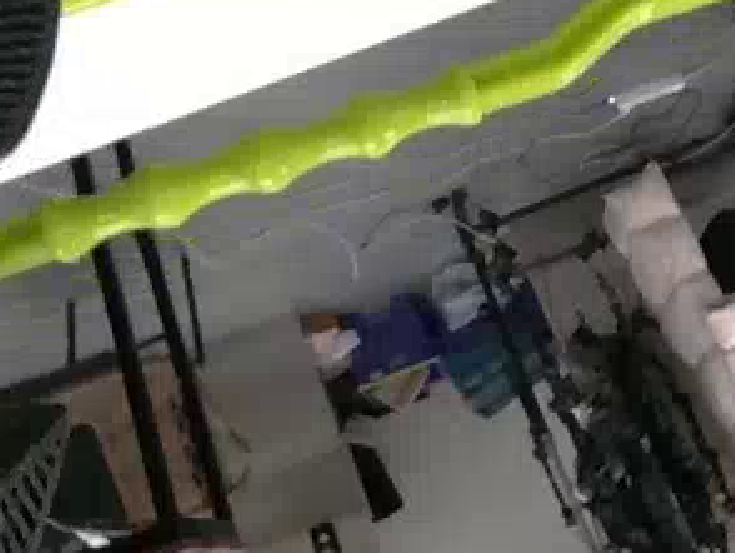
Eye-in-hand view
Q1. From where this photo was taken, how far away is pixel (x=723, y=464)?
A1. Its depth is about 11.0 ft.

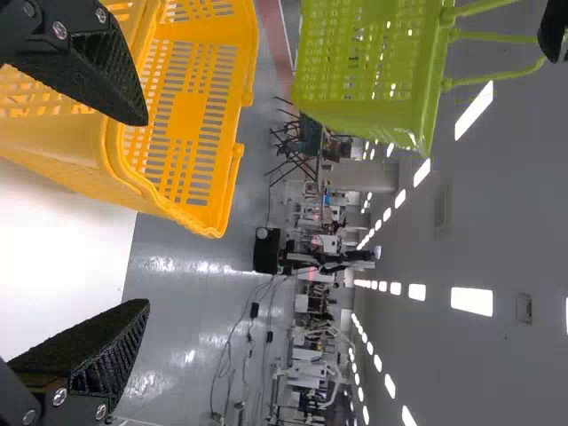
Q2. From where this photo was taken, how far away is pixel (x=472, y=388)?
A2. Its depth is about 12.8 ft.

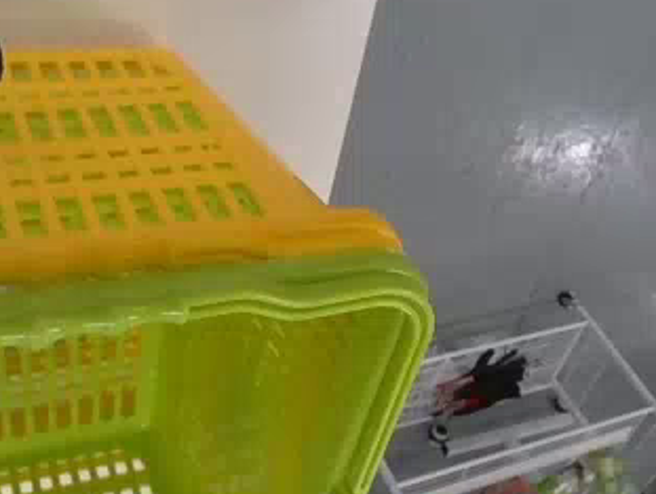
Q3. From where this photo was taken, how far away is pixel (x=325, y=484)?
A3. Its depth is about 1.1 ft.

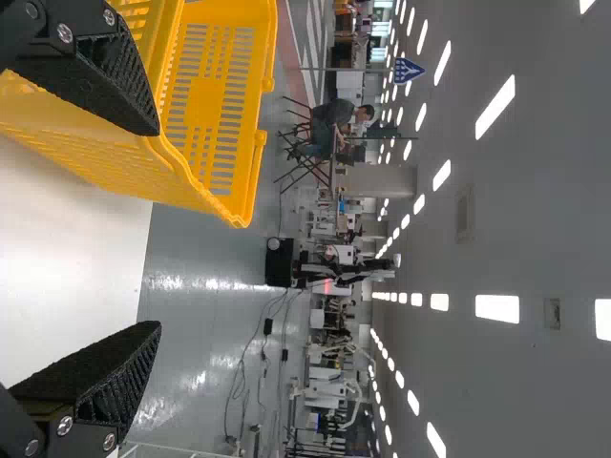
Q4. From where this photo was taken, how far away is pixel (x=548, y=34)?
A4. Its depth is about 11.1 ft.

